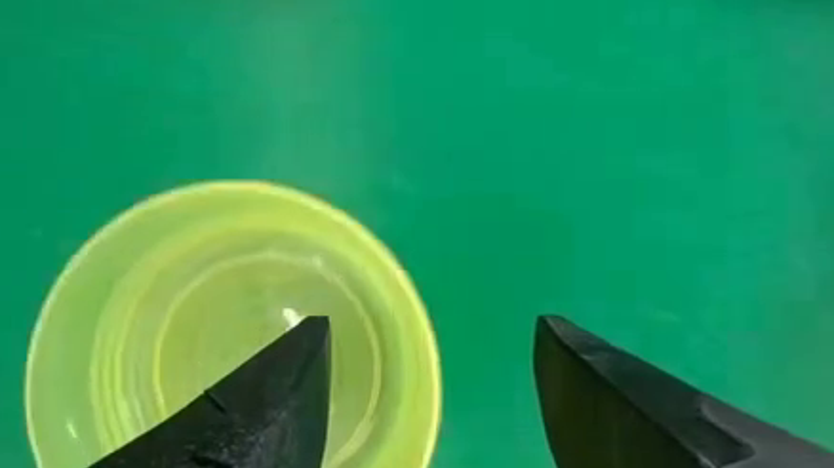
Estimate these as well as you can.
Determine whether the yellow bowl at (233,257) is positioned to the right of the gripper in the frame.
no

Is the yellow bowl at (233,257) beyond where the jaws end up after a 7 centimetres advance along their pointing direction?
yes

